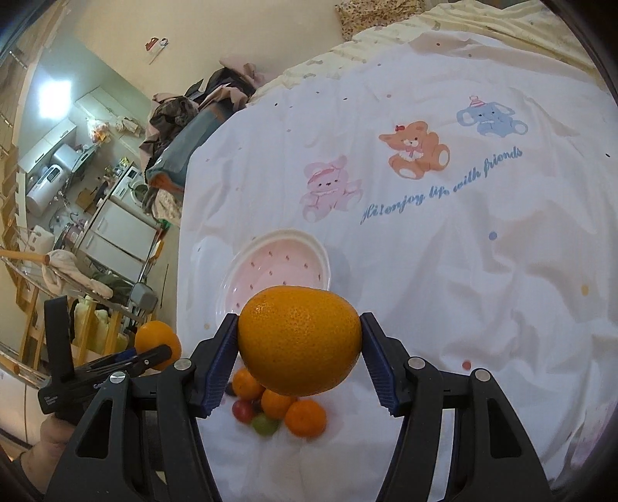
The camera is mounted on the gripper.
Question: What's the camera depth reading for the spot at column 341, row 104 (millimetres)?
Answer: Roughly 499mm.

Question: How far is the spot at column 101, row 286 from me, looking through this camera (millimetres)?
Answer: Roughly 1036mm.

Question: The spot at column 112, row 289 or the spot at column 293, row 190, farther from camera?
Answer: The spot at column 112, row 289.

Question: please estimate depth for the spot at column 294, row 221
Report lengths in millimetres.
Answer: Roughly 395mm.

Question: Which one is more distant from the lens: the spot at column 270, row 85 or the spot at column 353, row 178?
Answer: The spot at column 270, row 85.

